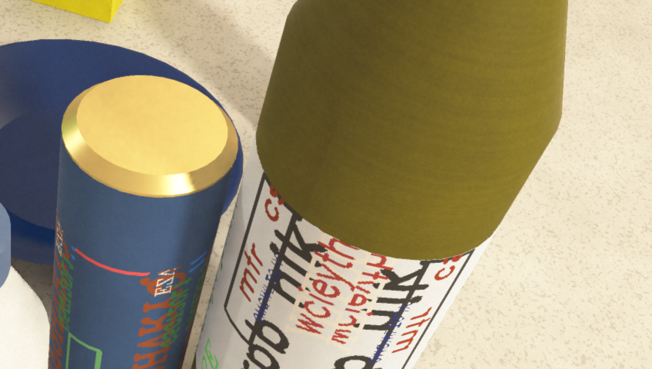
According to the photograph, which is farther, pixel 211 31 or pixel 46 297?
pixel 211 31

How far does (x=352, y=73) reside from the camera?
18.4cm

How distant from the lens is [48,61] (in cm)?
43.2

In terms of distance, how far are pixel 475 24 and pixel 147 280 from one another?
13.8 cm

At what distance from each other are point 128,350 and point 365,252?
0.380 ft

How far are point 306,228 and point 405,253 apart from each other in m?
0.03

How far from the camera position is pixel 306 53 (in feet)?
0.63

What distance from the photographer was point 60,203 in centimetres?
25.3

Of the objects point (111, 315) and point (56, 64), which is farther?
point (56, 64)

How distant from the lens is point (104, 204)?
0.769 ft

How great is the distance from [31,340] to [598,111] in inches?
18.07

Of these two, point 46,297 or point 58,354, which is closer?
point 58,354

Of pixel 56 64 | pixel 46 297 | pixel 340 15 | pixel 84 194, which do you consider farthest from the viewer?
pixel 56 64

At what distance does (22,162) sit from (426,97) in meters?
0.27

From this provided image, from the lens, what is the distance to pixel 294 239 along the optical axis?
0.712 ft

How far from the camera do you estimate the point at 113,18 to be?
502mm

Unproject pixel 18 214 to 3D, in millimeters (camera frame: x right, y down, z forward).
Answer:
(-140, 14, 371)

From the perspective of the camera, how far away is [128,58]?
446 mm

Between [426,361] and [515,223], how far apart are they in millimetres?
122

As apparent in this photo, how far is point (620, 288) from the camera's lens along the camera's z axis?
1.474ft

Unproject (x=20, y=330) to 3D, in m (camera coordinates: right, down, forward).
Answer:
(-0.079, 0.038, 0.209)

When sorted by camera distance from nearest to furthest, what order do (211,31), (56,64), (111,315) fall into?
1. (111,315)
2. (56,64)
3. (211,31)

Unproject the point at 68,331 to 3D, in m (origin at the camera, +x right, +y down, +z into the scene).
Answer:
(-0.091, 0.052, 0.285)
